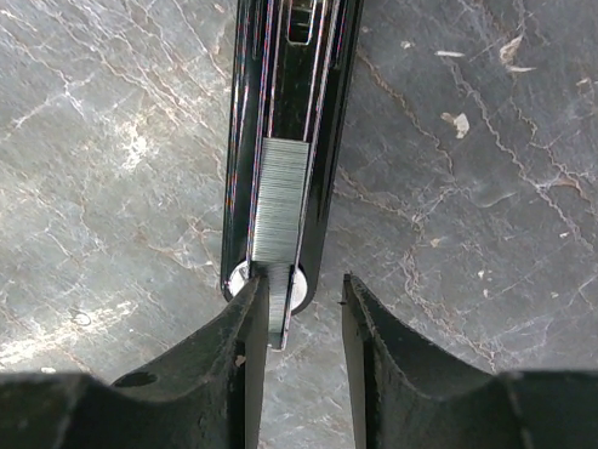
Q1. The spot at (324, 90) is how far from the camera? Use a full sentence.
A1. Relative to the camera, the spot at (324, 90) sits at a depth of 4.6 inches.

Q2. Between the spot at (363, 111) and the spot at (118, 364), what's closest to the camera? Use a full sentence.
A2. Checking the spot at (363, 111) against the spot at (118, 364), the one with less depth is the spot at (363, 111).

Q3. For this photo, is the spot at (457, 3) or the spot at (539, 282) closer to the camera? Use a full sentence.
A3. Of the spot at (457, 3) and the spot at (539, 282), nearest the camera position is the spot at (457, 3).

Q4. Identify whichever of the spot at (523, 229) and the spot at (195, 335) lies farther from the camera. Use a full sentence.
A4. In this photo, of the spot at (523, 229) and the spot at (195, 335), the more distant one is the spot at (523, 229).

Q5. How far apart, point to point, are the spot at (539, 282) and the spot at (118, 364)? Use a full sentence.
A5. The Euclidean distance from the spot at (539, 282) to the spot at (118, 364) measures 7.2 inches.

Q6. how far is it the spot at (363, 111) to the spot at (195, 335)
Use a full sentence.
A6. As the crow flies, the spot at (363, 111) to the spot at (195, 335) is 3.4 inches.

Q7. The spot at (324, 90) and the spot at (523, 229): distance? Use a full sentence.
A7. The real-world distance between the spot at (324, 90) and the spot at (523, 229) is approximately 4.0 inches.

